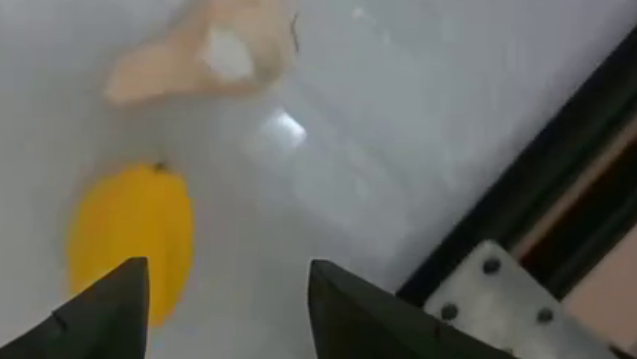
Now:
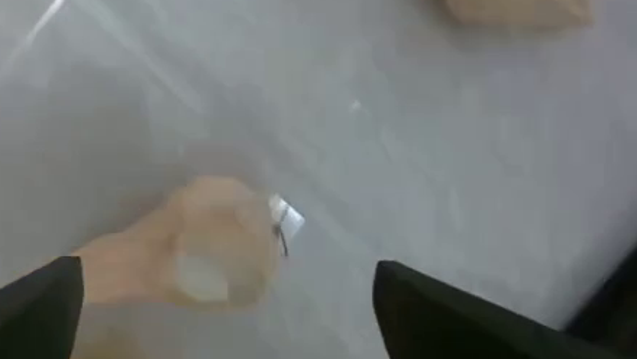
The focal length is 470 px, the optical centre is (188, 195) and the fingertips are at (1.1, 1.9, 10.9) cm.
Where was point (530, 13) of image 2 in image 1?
out of view
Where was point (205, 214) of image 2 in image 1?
[233, 2]
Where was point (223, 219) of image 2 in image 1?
[249, 4]
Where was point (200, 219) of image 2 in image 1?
[229, 6]
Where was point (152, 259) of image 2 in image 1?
[186, 52]
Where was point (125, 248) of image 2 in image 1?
[153, 56]
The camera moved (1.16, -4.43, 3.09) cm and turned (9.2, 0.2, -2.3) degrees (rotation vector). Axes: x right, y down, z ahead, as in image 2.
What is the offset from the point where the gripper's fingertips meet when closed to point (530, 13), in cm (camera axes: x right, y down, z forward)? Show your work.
Match in image 1: out of view, so can't triangulate
Depth by eye: about 14.9 cm
Right of the camera: about 11.0 cm
Down from the camera: about -5.8 cm
Offset = (right, down, depth) - fingertips = (11.0, -5.8, 14.9) - (1.1, 1.9, 10.9) = (9.9, -7.7, 4.0) cm
Between the fingers? no
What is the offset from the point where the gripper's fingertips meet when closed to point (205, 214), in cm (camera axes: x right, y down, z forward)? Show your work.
Match in image 1: (233, 2)
Lens distortion: small
Without the rotation = (233, 2) rotated by (-9.2, -0.2, 2.3) degrees = (235, 87)
Shift in y = 87 - 214 = -127 px
Pixels from centre = 87 - 195 = -108 px
Depth = (focal length * move down - pixels from centre * move ahead) / shift = (470 * (-4.43) - (-108) * 3.09) / (-127) = (-2082.1 - (-333.72)) / (-127) = -1748.38 / (-127) = 13.8 cm
Right of the camera = (x - centre x) * depth / focal length = (205 - 188) * 13.8 / 470 = 0.5 cm
Down from the camera = (y - centre y) * depth / focal length = (214 - 195) * 13.8 / 470 = 0.6 cm
Offset = (right, down, depth) - fingertips = (0.5, 0.6, 13.8) - (1.1, 1.9, 10.9) = (-0.6, -1.3, 2.9) cm
Between the fingers? no
